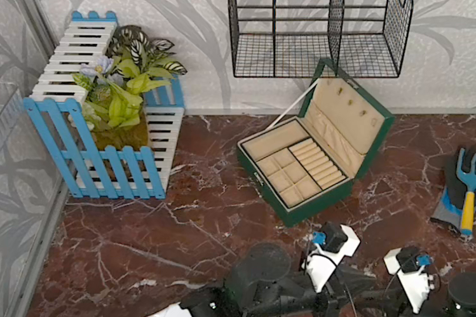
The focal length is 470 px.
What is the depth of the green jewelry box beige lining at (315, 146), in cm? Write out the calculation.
Actual size ≈ 31.4 cm
Endpoints: (262, 197), (368, 94)
Size in the image = √((368 − 262)² + (197 − 94)²) = 148 px
Depth = focal length × actual size / size in the image = 470 × 31.4 / 148 = 99.7 cm
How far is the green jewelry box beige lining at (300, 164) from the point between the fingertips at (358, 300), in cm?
36.2
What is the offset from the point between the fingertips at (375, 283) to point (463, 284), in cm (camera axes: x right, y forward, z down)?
10.9, -5.4, -1.3
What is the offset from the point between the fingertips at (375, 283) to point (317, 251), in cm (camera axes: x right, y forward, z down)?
-9.2, -7.4, -6.3
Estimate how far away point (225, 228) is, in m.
1.013
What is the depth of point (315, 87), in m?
1.104
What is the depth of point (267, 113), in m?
1.235
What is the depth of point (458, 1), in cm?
103.4
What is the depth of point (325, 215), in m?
1.028
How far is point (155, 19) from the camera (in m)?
1.065
